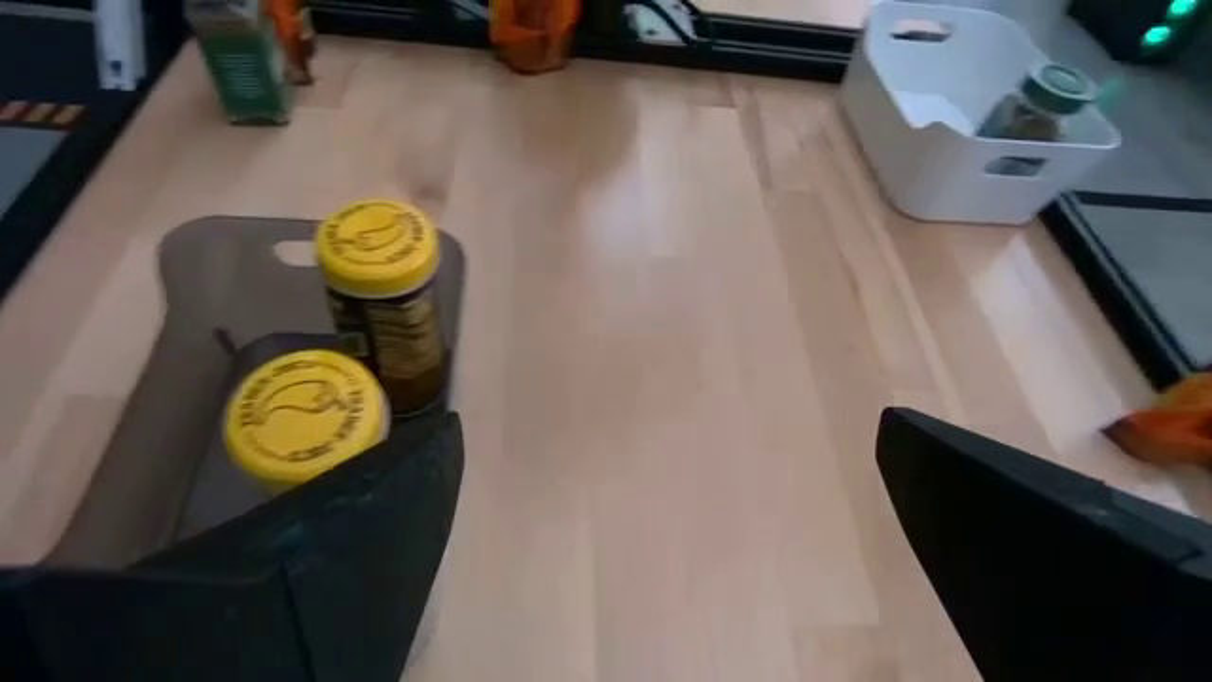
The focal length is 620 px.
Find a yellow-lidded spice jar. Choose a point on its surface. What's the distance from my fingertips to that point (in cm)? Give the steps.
Where the fingertips would meet: at (663, 442), depth ≈ 10.9 cm
Yellow-lidded spice jar: at (375, 237), depth ≈ 24.8 cm
Forward = object depth − fingertip depth = 24.8 − 10.9 = 13.9 cm
Right of the fingertips ≈ -10.3 cm
Down from the fingertips ≈ -5.9 cm
Distance = √(forward² + right² + down²) = √(13.9² + (-10.3)² + (-5.9)²) = 18.3 cm
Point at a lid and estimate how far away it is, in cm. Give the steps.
Position in the image: (1057, 88)
Opposite edges: (1028, 74), (1087, 104)
Span in pixels = √((1087 − 1028)² + (104 − 74)²) = 66 px
True span ≈ 4.2 cm
Distance from the camera = focal length × true span / span in pixels = 620 × 4.2 / 66 = 39.5 cm
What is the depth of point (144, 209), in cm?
39.4
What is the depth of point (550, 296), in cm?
39.1
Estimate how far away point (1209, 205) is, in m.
2.192
